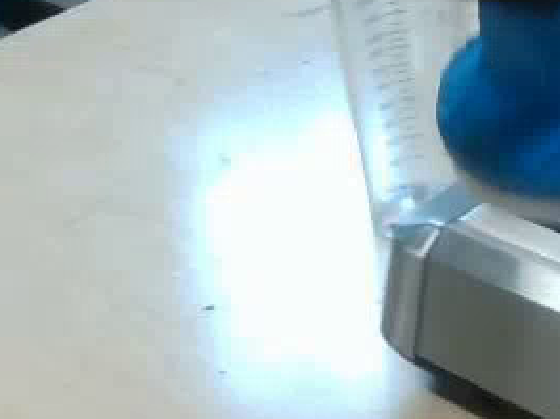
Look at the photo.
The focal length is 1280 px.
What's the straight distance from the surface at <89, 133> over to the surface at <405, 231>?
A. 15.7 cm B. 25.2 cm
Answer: B. 25.2 cm
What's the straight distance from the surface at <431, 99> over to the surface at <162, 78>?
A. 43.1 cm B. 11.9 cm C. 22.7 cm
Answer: C. 22.7 cm
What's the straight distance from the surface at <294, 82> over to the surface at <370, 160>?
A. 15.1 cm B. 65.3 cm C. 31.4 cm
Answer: A. 15.1 cm
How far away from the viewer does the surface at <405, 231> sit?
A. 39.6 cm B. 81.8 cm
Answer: A. 39.6 cm
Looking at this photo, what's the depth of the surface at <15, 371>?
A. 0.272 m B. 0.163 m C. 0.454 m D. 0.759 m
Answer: C. 0.454 m
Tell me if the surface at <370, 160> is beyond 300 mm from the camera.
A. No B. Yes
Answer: B. Yes
